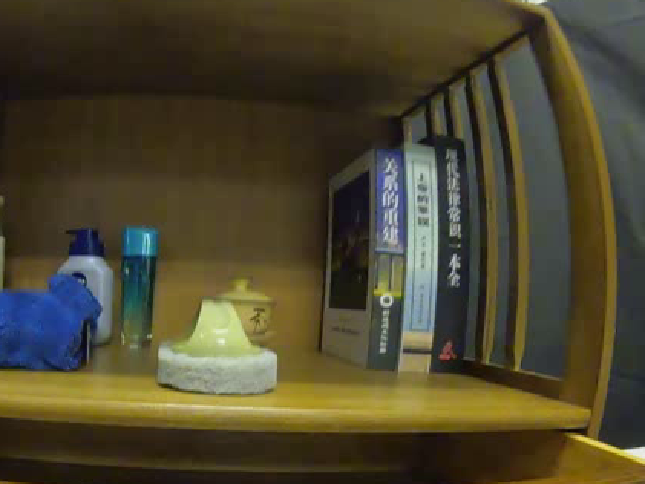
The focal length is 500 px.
Input: camera to the teal bottle @ (138, 287) distance pls
Answer in a sentence.
Output: The teal bottle @ (138, 287) is at a depth of 0.52 m.
Input: The spot at (58, 227) to the teal bottle @ (138, 287), how far? Answer in a sentence.
Output: Between the spot at (58, 227) and the teal bottle @ (138, 287), the distance is 0.17 m.
Input: Need depth of the spot at (238, 198) from the camera. Answer in a sentence.
Output: The z-distance from the camera to the spot at (238, 198) is 0.64 m.
Input: Please compute the straight-line distance between the spot at (62, 121) and the spot at (325, 212). Answer in a sentence.
Output: The 3D distance between the spot at (62, 121) and the spot at (325, 212) comes to 0.38 m.
Input: How far do you reckon the spot at (529, 458) is from the spot at (238, 198)? Answer in a sentence.
Output: distance from the spot at (529, 458) to the spot at (238, 198) is roughly 0.48 m
Input: What's the z-distance of the spot at (62, 121) from the camera? Answer in a sentence.
Output: The spot at (62, 121) appears at a camera distance of 0.60 m.
Input: Camera-to-spot at (529, 458) range? Answer in a sentence.
Output: Along the camera's viewing axis, the spot at (529, 458) is 0.33 m out.
Input: How much further away from here is the spot at (325, 212) than the spot at (58, 227)? Answer in a sentence.
Output: The depth of the spot at (325, 212) exceeds that of the spot at (58, 227) by 0.09 m.
